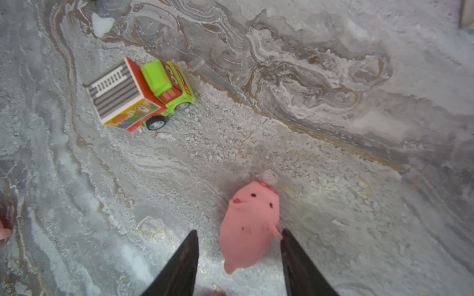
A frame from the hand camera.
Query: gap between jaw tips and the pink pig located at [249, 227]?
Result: 11 mm
